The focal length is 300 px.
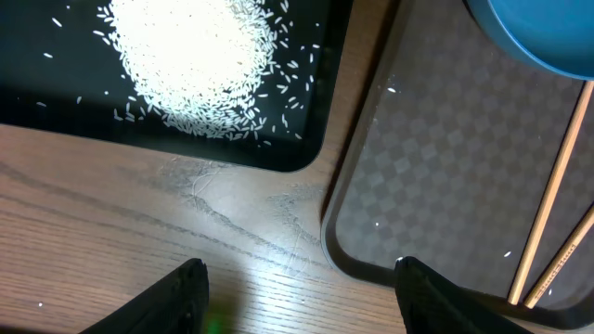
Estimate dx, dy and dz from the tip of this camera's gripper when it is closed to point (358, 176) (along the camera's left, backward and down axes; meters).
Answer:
(-0.051, -0.157, -0.026)

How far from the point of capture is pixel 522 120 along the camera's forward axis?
0.830 feet

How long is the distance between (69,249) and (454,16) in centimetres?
36.6

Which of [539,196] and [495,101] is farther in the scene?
[539,196]

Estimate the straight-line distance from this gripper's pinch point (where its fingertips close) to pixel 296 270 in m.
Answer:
0.187

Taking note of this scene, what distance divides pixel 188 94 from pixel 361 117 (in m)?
0.134

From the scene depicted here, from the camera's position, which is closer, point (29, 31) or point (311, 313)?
point (29, 31)

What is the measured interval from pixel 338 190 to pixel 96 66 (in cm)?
20.6

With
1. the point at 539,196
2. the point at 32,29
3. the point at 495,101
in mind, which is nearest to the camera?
the point at 32,29

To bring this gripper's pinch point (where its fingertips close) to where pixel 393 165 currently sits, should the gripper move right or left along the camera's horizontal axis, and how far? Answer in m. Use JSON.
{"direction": "right", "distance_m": 0.080}

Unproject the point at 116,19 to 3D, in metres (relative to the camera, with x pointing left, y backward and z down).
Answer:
(0.130, -0.213, -0.105)

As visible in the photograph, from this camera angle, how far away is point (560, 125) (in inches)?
10.09

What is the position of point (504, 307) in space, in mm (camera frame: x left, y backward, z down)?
(-197, -287, 135)

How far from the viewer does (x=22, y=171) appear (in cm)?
23.5

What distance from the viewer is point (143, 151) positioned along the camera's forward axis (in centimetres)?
23.8

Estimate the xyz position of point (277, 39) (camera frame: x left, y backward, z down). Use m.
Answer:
(0.016, -0.223, -0.095)

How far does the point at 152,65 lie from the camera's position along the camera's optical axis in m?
0.221

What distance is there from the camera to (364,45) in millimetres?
233

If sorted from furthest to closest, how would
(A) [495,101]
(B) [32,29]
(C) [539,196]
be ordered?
1. (C) [539,196]
2. (A) [495,101]
3. (B) [32,29]

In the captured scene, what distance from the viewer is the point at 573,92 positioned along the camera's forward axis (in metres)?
0.251

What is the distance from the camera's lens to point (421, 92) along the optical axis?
0.792 feet

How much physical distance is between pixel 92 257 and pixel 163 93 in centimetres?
15.5

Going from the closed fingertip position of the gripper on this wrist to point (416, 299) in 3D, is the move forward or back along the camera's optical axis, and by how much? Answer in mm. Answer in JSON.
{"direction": "back", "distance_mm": 19}

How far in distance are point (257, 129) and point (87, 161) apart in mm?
137

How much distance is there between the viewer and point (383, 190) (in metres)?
0.257

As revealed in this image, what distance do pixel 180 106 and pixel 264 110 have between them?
0.211 feet

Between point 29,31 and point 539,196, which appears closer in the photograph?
point 29,31
